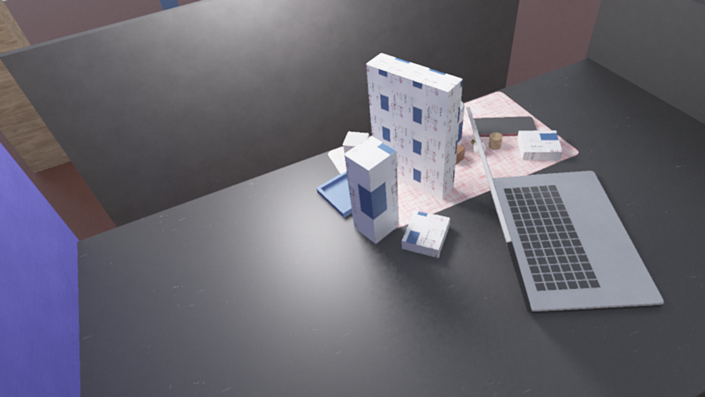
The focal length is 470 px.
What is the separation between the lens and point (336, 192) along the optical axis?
1.081 meters

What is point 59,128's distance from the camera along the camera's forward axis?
1.230 metres

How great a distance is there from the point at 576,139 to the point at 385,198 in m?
0.551

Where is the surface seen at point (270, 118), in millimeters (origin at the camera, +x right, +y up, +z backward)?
(-260, 252, -1477)

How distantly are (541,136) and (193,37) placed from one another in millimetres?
916

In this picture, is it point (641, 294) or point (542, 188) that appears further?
point (542, 188)

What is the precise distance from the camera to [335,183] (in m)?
1.102

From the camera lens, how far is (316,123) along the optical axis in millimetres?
1564

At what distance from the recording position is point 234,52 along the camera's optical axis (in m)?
1.295

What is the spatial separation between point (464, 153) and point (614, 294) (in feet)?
1.462

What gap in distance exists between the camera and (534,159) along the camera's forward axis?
109.5 cm

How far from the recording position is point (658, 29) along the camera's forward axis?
1.152 m

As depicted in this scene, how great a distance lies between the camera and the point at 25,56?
1.094 m

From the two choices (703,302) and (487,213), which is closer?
(703,302)

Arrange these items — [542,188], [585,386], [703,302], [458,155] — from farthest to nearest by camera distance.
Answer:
[458,155] > [542,188] > [703,302] > [585,386]

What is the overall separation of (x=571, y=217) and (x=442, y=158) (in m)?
0.289

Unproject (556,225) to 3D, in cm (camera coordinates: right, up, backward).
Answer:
(41.1, -5.5, -94.0)
